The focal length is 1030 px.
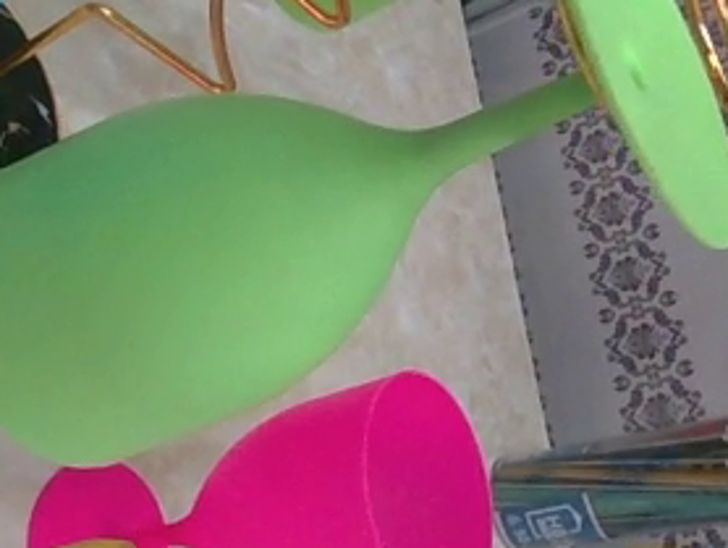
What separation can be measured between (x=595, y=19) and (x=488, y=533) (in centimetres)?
25.7

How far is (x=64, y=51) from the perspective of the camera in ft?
1.652

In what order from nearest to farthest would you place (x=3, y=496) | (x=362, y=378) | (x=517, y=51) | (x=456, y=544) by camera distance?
(x=456, y=544) → (x=3, y=496) → (x=362, y=378) → (x=517, y=51)

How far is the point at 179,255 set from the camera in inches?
8.41

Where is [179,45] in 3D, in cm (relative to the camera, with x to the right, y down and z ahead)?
(-10.5, -13.0, 58.0)

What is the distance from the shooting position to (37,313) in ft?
0.743

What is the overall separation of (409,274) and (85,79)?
289 mm

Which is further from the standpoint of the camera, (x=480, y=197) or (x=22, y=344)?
(x=480, y=197)

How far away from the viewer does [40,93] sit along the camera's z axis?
0.456 meters

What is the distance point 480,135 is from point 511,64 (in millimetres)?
789

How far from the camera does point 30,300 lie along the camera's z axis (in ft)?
0.744

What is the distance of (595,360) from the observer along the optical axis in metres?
0.891

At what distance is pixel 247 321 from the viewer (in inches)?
8.57

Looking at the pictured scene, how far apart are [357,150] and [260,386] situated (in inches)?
2.22

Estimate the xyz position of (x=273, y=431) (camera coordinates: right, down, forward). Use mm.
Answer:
(-32, 55, 367)

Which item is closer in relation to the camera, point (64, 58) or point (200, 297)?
point (200, 297)

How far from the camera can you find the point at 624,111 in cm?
16.2

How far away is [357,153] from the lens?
8.43 inches

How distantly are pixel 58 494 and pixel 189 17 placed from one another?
0.959ft

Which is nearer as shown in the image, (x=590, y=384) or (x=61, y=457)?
(x=61, y=457)

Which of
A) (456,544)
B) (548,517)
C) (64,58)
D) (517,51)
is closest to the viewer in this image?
(456,544)

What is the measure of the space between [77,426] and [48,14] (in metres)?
0.321

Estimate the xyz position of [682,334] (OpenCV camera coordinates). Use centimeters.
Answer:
(26.2, 4.9, 85.1)
